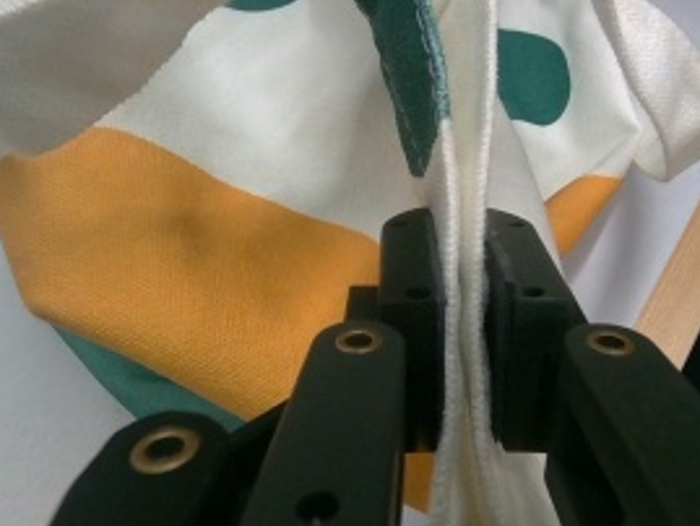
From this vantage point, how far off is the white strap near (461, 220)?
101 millimeters.
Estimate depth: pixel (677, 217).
238 millimeters.
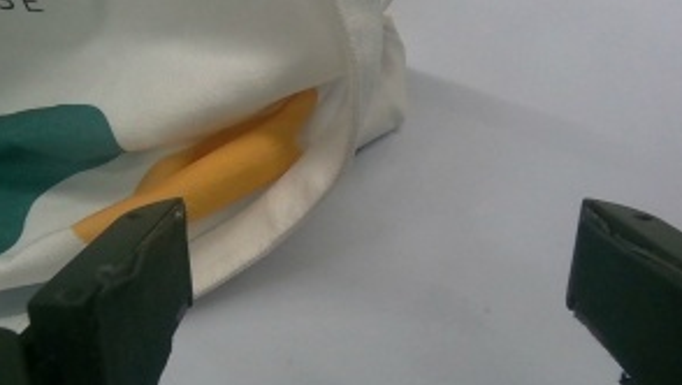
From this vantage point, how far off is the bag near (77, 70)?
201 millimeters.
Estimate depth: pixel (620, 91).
257 millimeters.
